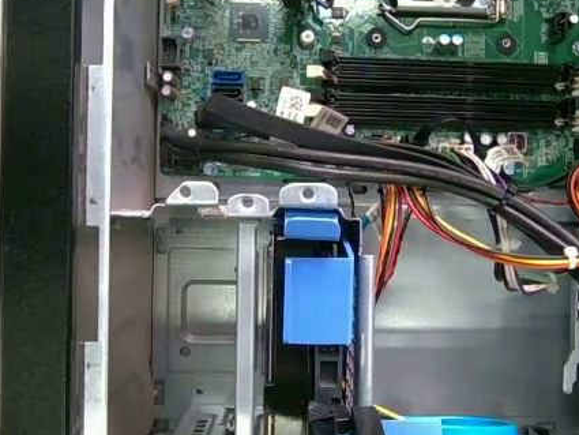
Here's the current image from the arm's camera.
Camera distance of the surface at (127, 412)? Tell me briefly.
Its depth is about 9.7 in.

How much farther from the camera is the surface at (184, 26) than the surface at (67, 171)? Tell me briefly.
The surface at (184, 26) sits 6.1 in further back.

What depth would a depth sensor at the camera report for the surface at (81, 165)? Tell me briefly.
5.8 in from the camera.

Of the two, the surface at (533, 417) and the surface at (91, 352), which one is farther back? Tell me briefly.
It's the surface at (533, 417).

Guess how far the surface at (324, 27) is from the lens. Tell me briefly.
11.8 in.

